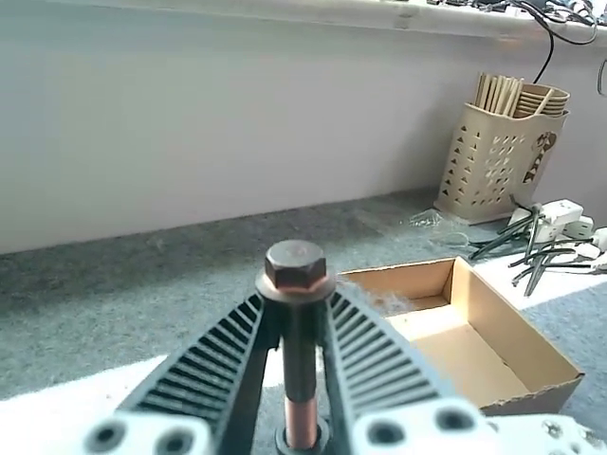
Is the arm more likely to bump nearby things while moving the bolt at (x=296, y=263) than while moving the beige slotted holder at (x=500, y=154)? no
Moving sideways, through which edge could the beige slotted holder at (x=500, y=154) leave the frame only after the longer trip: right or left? left
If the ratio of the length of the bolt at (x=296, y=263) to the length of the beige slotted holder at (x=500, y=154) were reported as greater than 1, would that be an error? yes
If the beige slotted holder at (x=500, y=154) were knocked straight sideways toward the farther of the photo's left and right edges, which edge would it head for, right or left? left
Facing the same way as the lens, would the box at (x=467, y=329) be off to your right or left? right
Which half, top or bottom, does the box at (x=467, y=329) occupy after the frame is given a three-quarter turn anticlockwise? bottom
